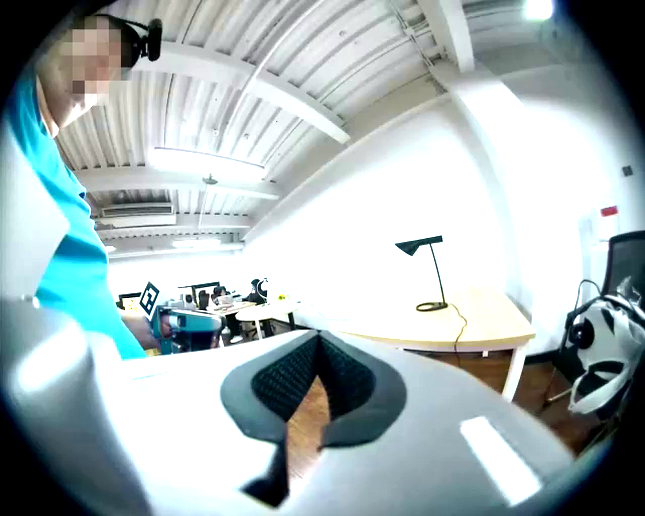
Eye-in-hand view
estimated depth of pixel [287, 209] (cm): 314
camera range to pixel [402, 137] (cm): 148
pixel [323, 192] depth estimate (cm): 240
